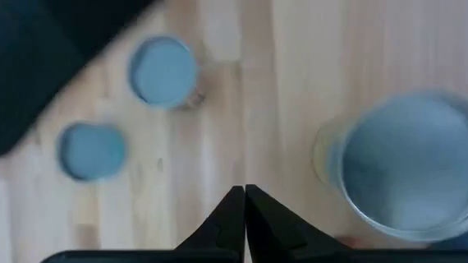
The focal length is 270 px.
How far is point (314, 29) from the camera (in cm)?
21.6
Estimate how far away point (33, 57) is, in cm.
30.8
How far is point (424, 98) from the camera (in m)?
0.118
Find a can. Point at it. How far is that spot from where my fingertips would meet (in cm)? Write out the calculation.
Where the fingertips would meet: at (243, 197), depth: about 11.0 cm
Can: at (395, 154), depth: about 11.8 cm
Ahead = object depth - fingertip depth = 11.8 - 11.0 = 0.8 cm
Right of the fingertips: about 6.9 cm
Down from the fingertips: about -1.7 cm
Distance = sqrt(ahead^2 + right^2 + down^2) = sqrt(0.8^2 + 6.9^2 + (-1.7)^2) = 7.2 cm
